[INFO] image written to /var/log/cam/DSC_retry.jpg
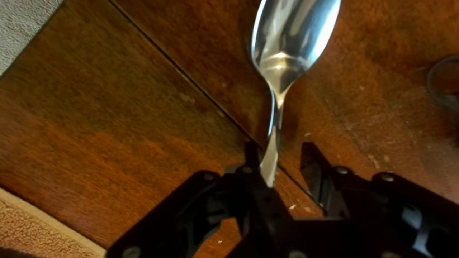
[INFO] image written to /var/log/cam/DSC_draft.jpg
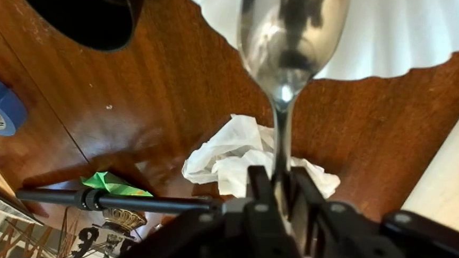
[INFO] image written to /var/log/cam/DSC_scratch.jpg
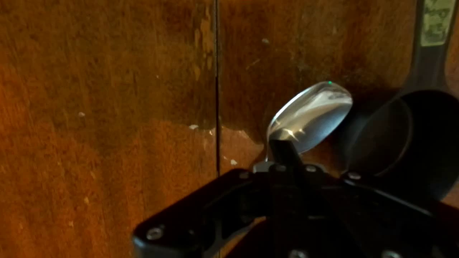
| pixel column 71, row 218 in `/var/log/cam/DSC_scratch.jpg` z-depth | 199 millimetres. |
